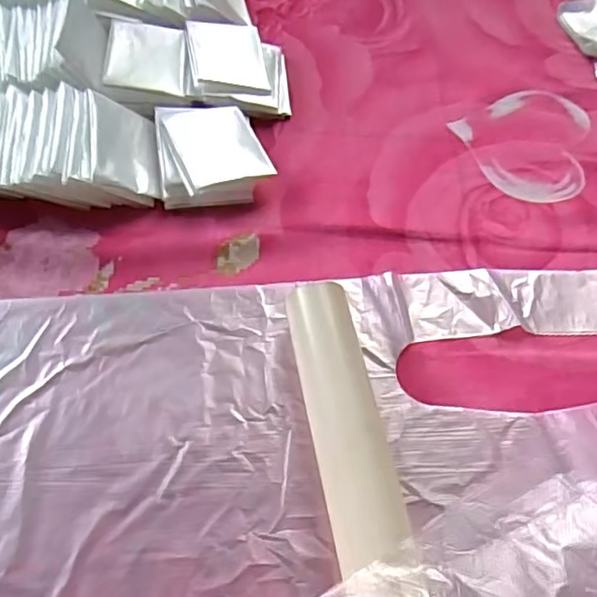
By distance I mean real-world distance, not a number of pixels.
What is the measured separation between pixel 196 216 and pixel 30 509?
21.9 centimetres

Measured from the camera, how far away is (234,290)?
403 mm

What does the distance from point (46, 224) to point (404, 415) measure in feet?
0.916

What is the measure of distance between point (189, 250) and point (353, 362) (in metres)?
0.148

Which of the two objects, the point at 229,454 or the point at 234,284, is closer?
the point at 229,454

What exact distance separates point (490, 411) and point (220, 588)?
182 mm

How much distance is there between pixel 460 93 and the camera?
1.670 feet

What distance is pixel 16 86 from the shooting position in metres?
0.439

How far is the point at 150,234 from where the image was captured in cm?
42.3

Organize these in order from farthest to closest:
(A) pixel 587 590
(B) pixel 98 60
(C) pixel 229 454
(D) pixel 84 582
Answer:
(B) pixel 98 60
(C) pixel 229 454
(D) pixel 84 582
(A) pixel 587 590

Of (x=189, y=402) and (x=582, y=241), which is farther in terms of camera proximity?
(x=582, y=241)

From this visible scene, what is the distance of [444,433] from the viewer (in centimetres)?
35.0

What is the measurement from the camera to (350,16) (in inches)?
22.38

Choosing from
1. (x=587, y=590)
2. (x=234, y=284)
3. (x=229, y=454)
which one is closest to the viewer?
(x=587, y=590)

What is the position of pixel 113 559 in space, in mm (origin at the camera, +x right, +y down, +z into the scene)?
(-96, 135, 309)

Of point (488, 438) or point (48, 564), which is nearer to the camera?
point (48, 564)

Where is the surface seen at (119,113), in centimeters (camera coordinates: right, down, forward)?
(-13.3, -13.8, 44.5)

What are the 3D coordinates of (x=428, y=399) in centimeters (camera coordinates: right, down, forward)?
(7.9, 6.1, 36.1)

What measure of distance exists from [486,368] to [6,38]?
16.86 inches

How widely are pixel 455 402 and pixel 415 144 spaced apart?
0.720 feet

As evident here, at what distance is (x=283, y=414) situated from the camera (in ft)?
1.159

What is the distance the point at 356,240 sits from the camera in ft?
1.393

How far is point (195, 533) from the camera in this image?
31.6 cm
